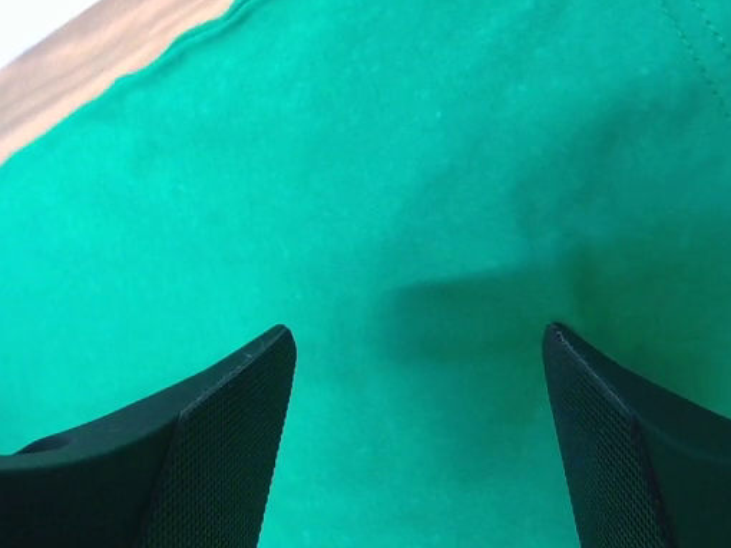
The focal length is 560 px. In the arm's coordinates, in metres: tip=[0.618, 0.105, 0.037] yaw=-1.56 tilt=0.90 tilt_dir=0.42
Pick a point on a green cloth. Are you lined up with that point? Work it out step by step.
Green cloth: at (453, 135)
Going straight down, the gripper lands at: (444, 327)
Error right in the picture ≈ 0.005 m
Error up in the picture ≈ 0.054 m
Picture right, in the arm's axes = (cos(yaw), sin(yaw)) = (cos(-1.56), sin(-1.56)) = (0.011, -1.000)
Picture up, in the arm's axes = (-sin(yaw), cos(yaw)) = (1.000, 0.011)
Move = error right × picture right + error up × picture up = 0.005 × (0.011, -1.000) + 0.054 × (1.000, 0.011) = (0.054, -0.004) m
Target = tip + move = (0.618, 0.105) + (0.054, -0.004) = (0.672, 0.101) m
Distance to move = √(0.054² + (-0.004)²) = 0.054 m
Lined up (within 0.02 m)? 0.054 ≥ 0.02, so no
